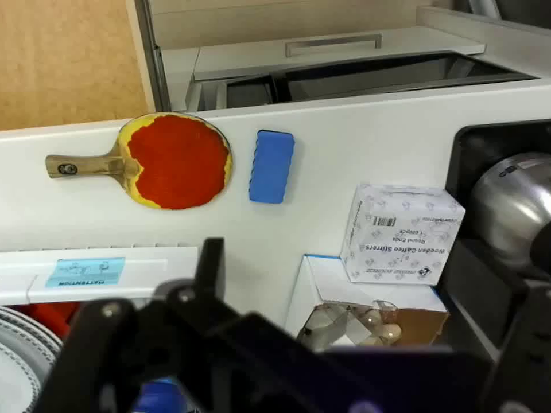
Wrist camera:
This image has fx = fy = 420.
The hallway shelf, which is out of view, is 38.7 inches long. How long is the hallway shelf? The hallway shelf is 38.7 inches long.
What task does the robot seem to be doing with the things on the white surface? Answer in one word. Tidying
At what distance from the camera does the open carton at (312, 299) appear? approximately 26 inches
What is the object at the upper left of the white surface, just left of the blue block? A table tennis paddle
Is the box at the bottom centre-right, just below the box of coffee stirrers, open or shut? It is open
